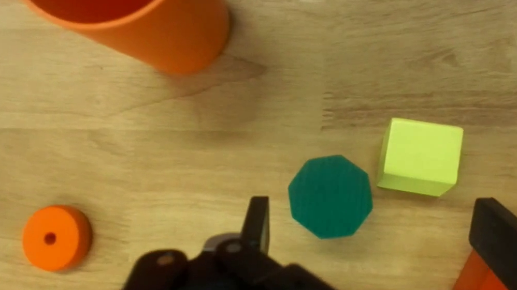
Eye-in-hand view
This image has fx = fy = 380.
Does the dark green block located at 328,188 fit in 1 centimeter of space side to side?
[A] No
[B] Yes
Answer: [A]
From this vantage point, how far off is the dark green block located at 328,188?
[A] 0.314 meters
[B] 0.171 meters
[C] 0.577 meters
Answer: [B]
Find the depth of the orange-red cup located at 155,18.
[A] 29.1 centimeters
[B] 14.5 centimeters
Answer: [B]
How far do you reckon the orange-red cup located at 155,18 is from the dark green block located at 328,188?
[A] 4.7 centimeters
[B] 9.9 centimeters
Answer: [B]
